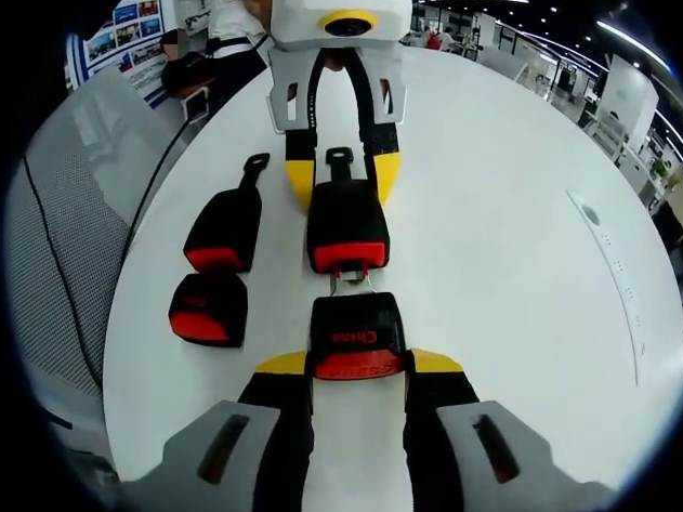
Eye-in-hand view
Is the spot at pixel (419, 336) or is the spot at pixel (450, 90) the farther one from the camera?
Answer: the spot at pixel (450, 90)
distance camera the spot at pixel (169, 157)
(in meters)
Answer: 0.278 m
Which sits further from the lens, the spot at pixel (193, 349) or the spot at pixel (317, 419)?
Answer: the spot at pixel (193, 349)
